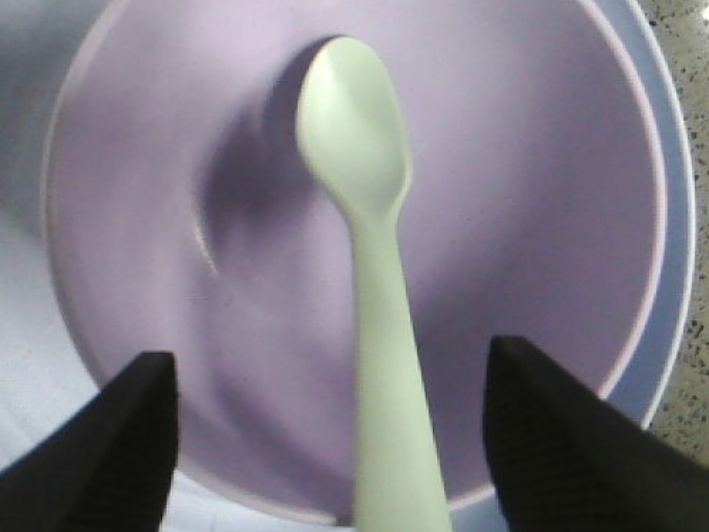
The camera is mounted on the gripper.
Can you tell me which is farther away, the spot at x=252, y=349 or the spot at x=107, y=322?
spot at x=252, y=349
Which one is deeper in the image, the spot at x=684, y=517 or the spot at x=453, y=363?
spot at x=453, y=363
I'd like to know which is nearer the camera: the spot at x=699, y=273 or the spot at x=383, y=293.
spot at x=383, y=293
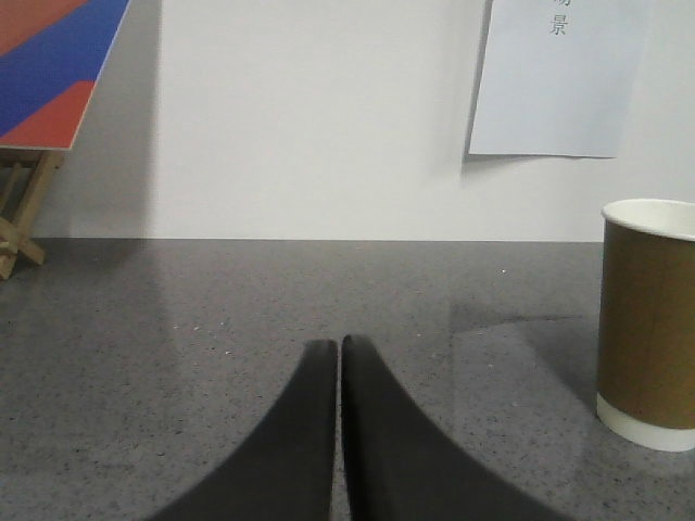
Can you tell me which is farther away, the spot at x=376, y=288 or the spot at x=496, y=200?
spot at x=496, y=200
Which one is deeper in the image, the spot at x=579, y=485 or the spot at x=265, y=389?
spot at x=265, y=389
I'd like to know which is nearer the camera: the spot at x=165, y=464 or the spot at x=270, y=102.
spot at x=165, y=464
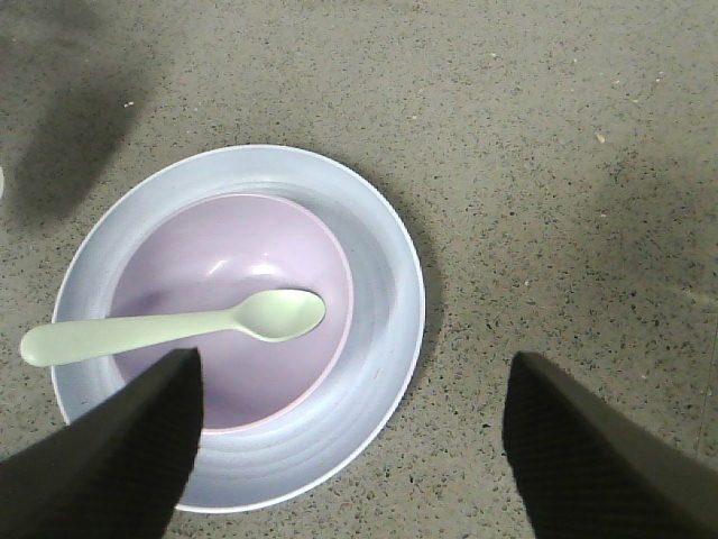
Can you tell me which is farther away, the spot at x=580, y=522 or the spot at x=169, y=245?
spot at x=169, y=245
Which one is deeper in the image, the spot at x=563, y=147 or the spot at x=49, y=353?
spot at x=563, y=147
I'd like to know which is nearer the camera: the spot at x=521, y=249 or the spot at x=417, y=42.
spot at x=521, y=249
